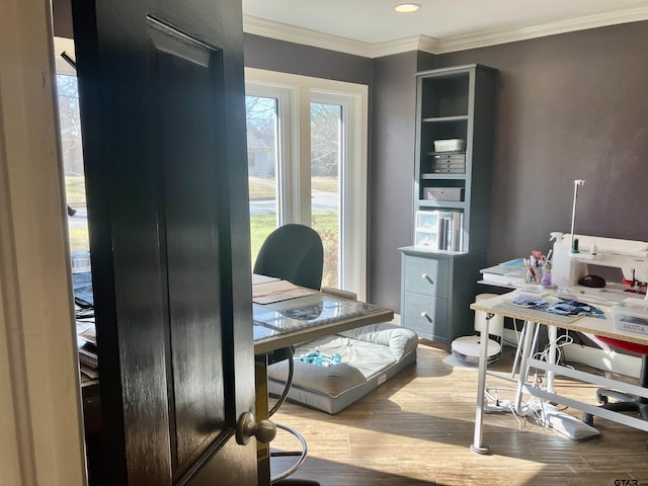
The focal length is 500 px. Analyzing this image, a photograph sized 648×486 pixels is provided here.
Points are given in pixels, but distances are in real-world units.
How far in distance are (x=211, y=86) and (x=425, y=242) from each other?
3340 mm

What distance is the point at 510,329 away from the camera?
3.94m

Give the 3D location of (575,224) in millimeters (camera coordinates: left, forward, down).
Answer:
(-1778, 3518, -132)

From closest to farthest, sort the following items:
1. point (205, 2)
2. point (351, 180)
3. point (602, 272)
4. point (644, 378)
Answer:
1. point (205, 2)
2. point (644, 378)
3. point (602, 272)
4. point (351, 180)

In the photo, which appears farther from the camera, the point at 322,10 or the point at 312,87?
the point at 312,87

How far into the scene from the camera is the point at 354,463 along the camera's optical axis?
2398mm

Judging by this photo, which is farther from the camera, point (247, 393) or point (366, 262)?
point (366, 262)

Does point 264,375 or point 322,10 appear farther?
point 322,10

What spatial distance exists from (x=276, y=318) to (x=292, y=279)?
106 cm

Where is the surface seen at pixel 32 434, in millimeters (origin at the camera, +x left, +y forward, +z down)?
(299, 511, 197)

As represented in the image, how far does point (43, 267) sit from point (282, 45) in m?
3.46

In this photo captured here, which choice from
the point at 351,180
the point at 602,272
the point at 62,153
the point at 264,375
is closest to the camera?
the point at 62,153

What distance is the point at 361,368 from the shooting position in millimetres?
3277

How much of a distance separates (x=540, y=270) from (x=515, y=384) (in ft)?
2.91

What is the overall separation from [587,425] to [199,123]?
277cm

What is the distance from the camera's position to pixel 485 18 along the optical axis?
11.1ft

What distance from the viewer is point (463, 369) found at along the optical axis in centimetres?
352

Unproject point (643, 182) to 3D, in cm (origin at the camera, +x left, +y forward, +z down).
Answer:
(-206, 321, -39)

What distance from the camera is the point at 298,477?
7.47ft

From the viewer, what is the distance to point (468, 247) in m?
3.80

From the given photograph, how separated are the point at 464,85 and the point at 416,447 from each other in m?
2.79

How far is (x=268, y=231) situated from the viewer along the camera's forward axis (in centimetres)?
389

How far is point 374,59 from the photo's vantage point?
4.23 meters
